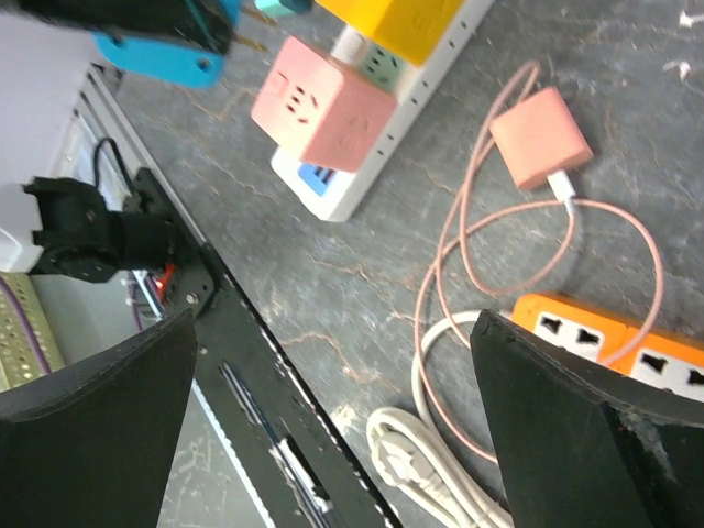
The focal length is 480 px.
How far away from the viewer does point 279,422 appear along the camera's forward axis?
1.403ft

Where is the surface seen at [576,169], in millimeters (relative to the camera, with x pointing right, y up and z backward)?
(131, 55, -280)

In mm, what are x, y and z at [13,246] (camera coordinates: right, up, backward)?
(-272, 14, -372)

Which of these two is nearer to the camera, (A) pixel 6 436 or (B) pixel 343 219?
(A) pixel 6 436

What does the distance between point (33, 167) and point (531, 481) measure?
2.674 feet

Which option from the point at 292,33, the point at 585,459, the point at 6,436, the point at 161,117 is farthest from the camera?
the point at 161,117

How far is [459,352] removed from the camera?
32.5 centimetres

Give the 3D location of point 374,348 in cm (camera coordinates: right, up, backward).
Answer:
(1.7, -6.5, -36.6)

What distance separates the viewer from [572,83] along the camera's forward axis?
0.28m

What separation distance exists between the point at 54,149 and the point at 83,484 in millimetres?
768

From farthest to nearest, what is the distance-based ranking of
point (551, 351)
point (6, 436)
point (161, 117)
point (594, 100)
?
point (161, 117) > point (594, 100) > point (551, 351) > point (6, 436)

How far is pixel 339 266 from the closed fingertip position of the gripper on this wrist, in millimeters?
238

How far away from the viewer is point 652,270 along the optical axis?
25.8cm

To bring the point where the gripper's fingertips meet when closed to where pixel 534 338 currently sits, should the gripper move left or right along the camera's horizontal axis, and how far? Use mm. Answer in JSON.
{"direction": "right", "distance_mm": 50}

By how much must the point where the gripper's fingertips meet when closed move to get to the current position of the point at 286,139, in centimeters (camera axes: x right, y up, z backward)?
(-3.5, 9.6, -14.9)

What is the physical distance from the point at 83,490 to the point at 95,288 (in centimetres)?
63.4

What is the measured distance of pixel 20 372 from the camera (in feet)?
2.10

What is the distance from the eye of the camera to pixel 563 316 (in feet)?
0.84

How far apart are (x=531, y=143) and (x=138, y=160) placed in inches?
18.76

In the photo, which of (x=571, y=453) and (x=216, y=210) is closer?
(x=571, y=453)

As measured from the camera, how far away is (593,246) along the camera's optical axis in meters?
0.28

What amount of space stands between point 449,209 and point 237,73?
0.27 meters

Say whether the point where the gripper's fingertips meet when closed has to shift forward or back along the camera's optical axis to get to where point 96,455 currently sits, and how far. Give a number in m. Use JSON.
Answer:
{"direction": "back", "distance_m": 0.064}

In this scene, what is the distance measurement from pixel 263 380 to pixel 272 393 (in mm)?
15

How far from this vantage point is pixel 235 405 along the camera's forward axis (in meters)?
0.46

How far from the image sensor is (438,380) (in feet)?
1.10

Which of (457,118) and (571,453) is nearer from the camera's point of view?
(571,453)
